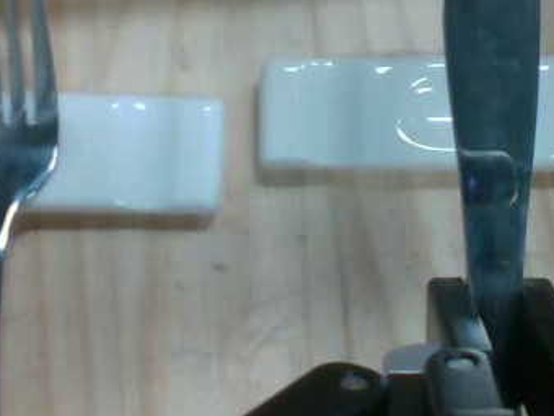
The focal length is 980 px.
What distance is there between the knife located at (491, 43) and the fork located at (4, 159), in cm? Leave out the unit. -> 16.5
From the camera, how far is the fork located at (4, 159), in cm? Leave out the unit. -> 28.3
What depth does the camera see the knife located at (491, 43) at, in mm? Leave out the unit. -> 164
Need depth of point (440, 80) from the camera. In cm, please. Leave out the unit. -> 29.1
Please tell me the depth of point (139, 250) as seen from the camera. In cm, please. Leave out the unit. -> 29.0
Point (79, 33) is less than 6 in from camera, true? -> No.
